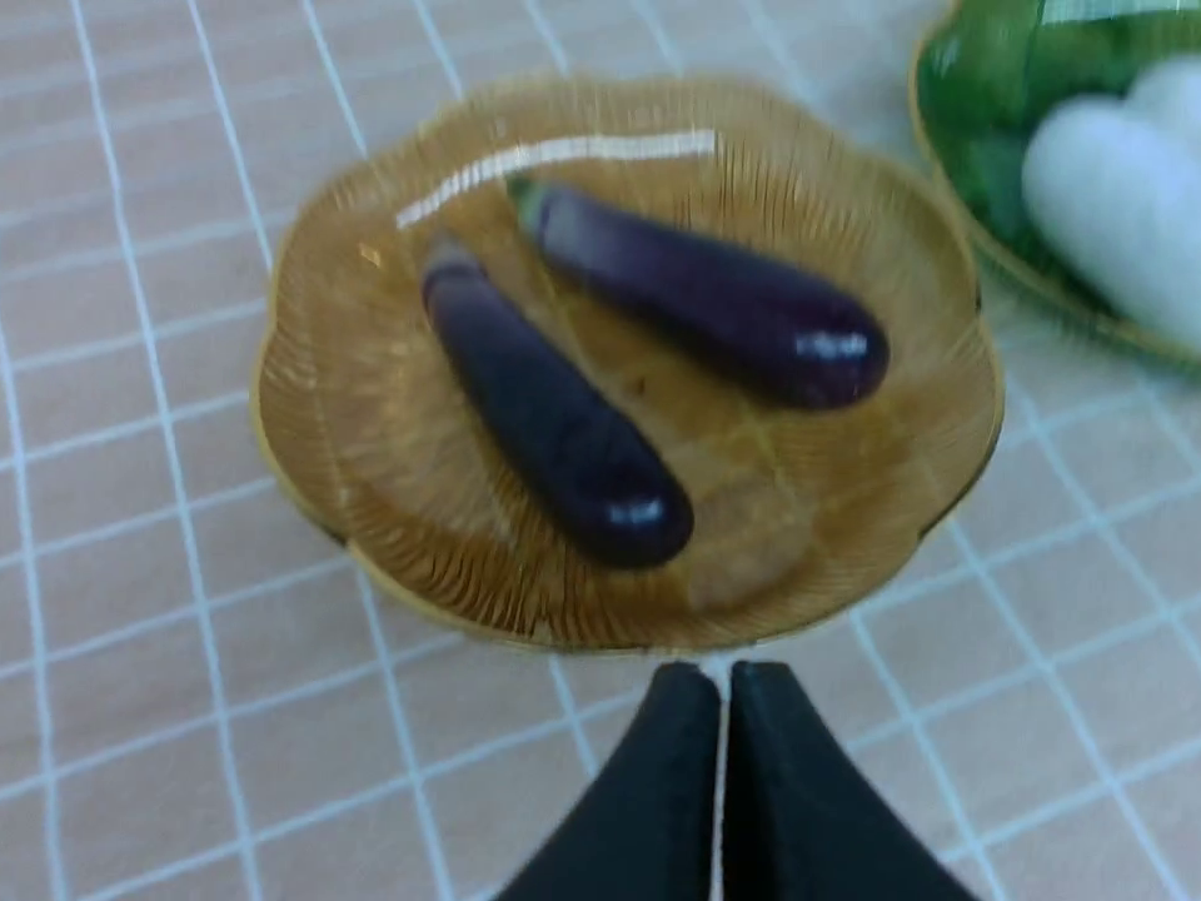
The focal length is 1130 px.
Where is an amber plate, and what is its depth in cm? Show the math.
Pixel: (347, 376)
Edge pixels: (259, 361), (999, 369)
Size in the image = √((999 - 259)² + (369 - 361)²) = 740 px
True size ≈ 24.4 cm
Distance = focal length × true size / size in the image = 1130 × 24.4 / 740 = 37.3 cm
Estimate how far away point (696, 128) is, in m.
0.428
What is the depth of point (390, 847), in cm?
30.9
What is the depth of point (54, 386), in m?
0.391
